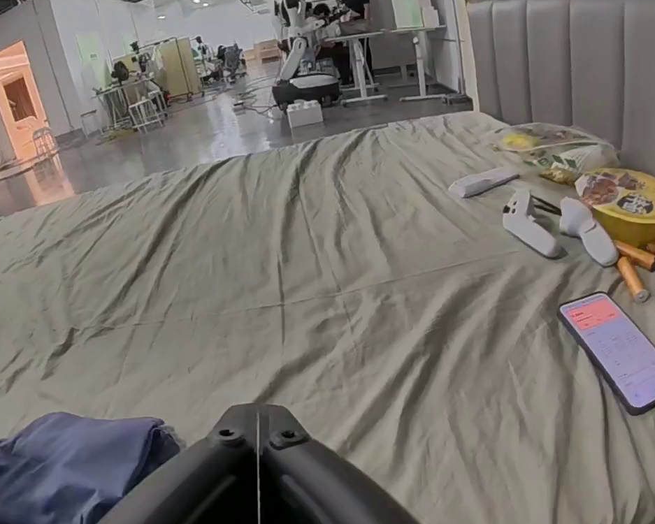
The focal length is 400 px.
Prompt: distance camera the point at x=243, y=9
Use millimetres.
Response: That's 6144 millimetres.

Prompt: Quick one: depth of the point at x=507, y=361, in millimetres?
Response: Roughly 376 millimetres.

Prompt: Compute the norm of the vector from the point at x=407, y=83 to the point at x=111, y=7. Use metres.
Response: Looks like 5.869 metres.

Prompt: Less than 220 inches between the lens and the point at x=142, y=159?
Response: Yes

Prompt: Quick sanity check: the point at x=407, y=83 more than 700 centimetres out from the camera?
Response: No

